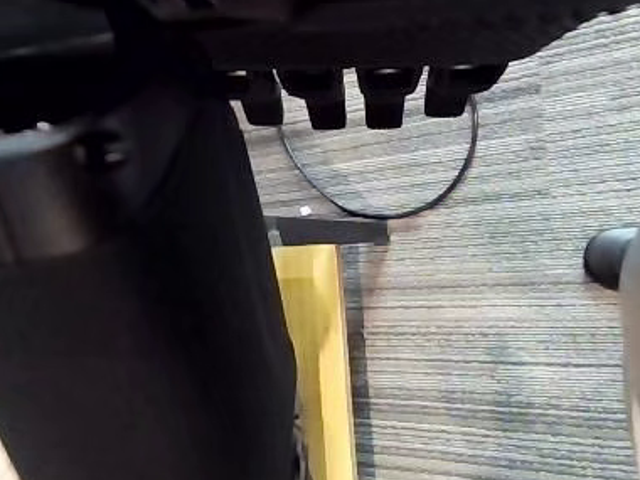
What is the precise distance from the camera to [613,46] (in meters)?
0.495

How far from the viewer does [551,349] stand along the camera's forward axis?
534 mm

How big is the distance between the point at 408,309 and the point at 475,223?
127mm

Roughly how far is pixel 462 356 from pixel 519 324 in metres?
0.073

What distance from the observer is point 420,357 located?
59.5cm

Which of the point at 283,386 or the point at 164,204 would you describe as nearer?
the point at 164,204

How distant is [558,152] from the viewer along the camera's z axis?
52.2 centimetres

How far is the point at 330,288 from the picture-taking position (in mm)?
531

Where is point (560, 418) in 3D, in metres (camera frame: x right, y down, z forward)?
(0.248, 0.183, 0.533)

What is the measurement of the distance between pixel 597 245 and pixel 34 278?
1.788 feet

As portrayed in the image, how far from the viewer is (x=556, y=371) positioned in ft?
1.746

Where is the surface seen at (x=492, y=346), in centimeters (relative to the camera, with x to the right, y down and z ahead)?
(18.9, 11.5, 55.9)

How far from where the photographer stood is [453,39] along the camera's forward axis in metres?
0.065

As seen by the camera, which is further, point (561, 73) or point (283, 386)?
point (561, 73)

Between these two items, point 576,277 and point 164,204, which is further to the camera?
point 576,277

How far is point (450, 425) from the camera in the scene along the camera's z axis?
582mm

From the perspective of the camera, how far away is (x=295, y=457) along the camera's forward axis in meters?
0.080

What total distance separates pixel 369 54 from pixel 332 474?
1.755 feet

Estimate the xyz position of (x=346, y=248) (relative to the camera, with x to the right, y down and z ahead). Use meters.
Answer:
(0.033, 0.010, 0.631)

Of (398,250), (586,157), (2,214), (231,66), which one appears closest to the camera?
(2,214)

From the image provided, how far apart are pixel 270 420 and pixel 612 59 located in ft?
1.861

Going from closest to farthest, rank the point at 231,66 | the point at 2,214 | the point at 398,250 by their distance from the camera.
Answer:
the point at 2,214 < the point at 231,66 < the point at 398,250

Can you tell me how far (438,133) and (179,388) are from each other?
0.564 metres
